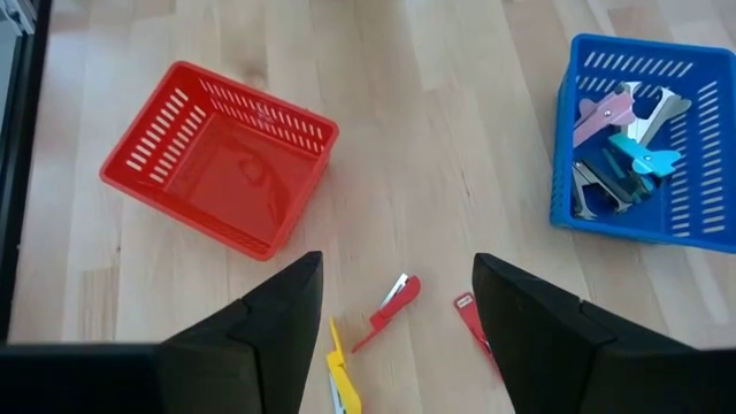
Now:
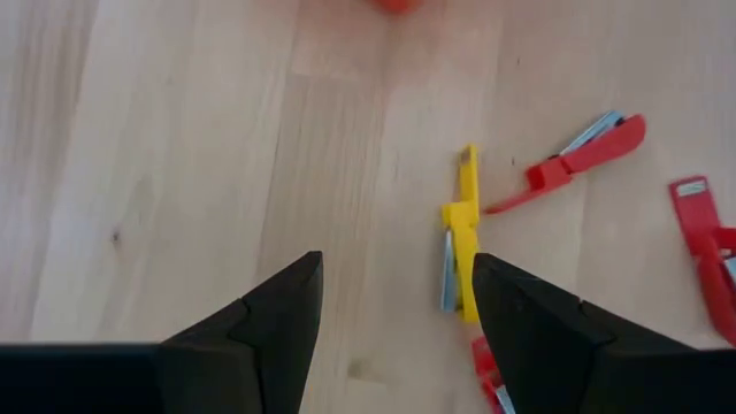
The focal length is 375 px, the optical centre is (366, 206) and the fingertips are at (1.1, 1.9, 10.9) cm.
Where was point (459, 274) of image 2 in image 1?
[342, 400]
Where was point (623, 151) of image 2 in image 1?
[412, 296]
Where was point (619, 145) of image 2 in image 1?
[409, 294]
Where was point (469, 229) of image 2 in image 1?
[339, 368]
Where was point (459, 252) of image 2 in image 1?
[338, 385]
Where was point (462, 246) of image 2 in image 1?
[338, 380]
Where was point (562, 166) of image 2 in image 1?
[384, 313]
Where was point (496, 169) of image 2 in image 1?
[354, 321]
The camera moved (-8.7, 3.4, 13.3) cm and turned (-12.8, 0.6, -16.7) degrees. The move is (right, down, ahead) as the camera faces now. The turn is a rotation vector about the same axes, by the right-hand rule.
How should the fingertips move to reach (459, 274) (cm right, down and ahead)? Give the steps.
In image 1: (342, 400)
Lens distortion: small
With the camera's turn undone = (342, 400) rotated by (12.8, -0.6, 16.7) degrees = (301, 291)
Parallax in x = 301 - 459 = -158 px
Pixels from centre = 301 - 366 = -65 px
Depth = (focal length * move right - pixels from centre * move ahead) / parallax = (375 * (-8.7) - (-65) * 13.3) / (-158) = (-3262.5 - (-864.5)) / (-158) = -2398 / (-158) = 15.2 cm
Right of the camera = (x - centre x) * depth / focal length = (459 - 366) * 15.2 / 375 = 3.8 cm
Down from the camera = (y - centre y) * depth / focal length = (274 - 206) * 15.2 / 375 = 2.8 cm
Offset = (right, down, depth) - fingertips = (3.8, 2.8, 15.2) - (1.1, 1.9, 10.9) = (2.7, 0.9, 4.3) cm
Between the fingers? no
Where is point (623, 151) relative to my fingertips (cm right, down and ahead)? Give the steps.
In image 1: (412, 296)
Lens distortion: small
With the camera's turn undone = (412, 296) rotated by (12.8, -0.6, 16.7) degrees = (392, 220)
Parallax in x = 392 - 623 = -231 px
Pixels from centre = 392 - 366 = 26 px
Depth = (focal length * move right - pixels from centre * move ahead) / parallax = (375 * (-8.7) - 26 * 13.3) / (-231) = (-3262.5 - 345.8) / (-231) = -3608.3 / (-231) = 15.6 cm
Right of the camera = (x - centre x) * depth / focal length = (623 - 366) * 15.6 / 375 = 10.7 cm
Down from the camera = (y - centre y) * depth / focal length = (151 - 206) * 15.6 / 375 = -2.3 cm
Offset = (right, down, depth) - fingertips = (10.7, -2.3, 15.6) - (1.1, 1.9, 10.9) = (9.6, -4.2, 4.7) cm
Between the fingers? no
